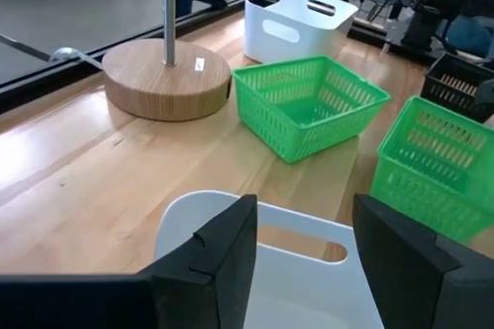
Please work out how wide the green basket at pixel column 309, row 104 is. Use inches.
6.6
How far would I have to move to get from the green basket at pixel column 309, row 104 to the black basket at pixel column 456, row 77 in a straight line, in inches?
11.8
